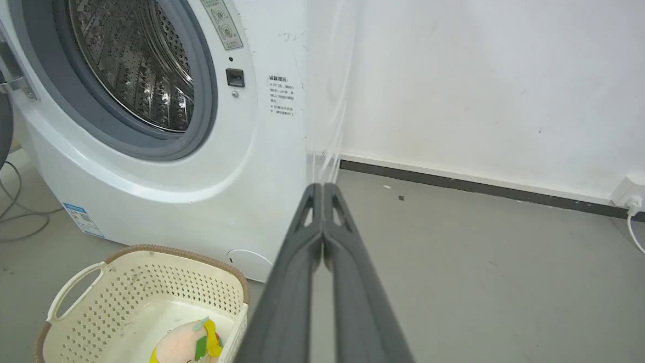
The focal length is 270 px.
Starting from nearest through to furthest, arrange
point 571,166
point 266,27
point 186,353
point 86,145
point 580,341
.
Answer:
point 266,27
point 186,353
point 86,145
point 580,341
point 571,166

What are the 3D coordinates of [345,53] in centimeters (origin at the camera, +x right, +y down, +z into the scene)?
(4.7, -27.0, 56.2)

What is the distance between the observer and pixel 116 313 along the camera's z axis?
0.524m

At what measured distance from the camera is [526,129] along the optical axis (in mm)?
768

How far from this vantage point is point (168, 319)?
22.04 inches

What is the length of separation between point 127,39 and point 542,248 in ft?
4.125

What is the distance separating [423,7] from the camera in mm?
648

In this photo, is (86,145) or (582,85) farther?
(582,85)

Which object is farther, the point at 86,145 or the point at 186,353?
the point at 86,145

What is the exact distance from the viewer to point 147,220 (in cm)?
55.9

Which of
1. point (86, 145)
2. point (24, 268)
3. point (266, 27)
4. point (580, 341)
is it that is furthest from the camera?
point (24, 268)

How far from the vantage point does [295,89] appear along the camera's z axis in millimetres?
309

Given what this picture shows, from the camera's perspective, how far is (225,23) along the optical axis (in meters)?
0.300

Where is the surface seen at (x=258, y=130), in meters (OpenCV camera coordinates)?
(-0.085, -0.067, 0.354)

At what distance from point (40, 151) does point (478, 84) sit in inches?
40.64

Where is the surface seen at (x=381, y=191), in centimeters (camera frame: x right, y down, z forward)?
(19.7, 3.4, 91.4)

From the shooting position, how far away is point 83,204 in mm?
589

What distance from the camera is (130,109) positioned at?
1.754 ft

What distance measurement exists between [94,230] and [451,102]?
3.329 feet

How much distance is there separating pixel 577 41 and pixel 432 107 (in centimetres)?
35.6

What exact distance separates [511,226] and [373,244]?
441 mm

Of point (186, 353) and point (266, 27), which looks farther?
point (186, 353)

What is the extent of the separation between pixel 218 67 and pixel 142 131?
0.983ft
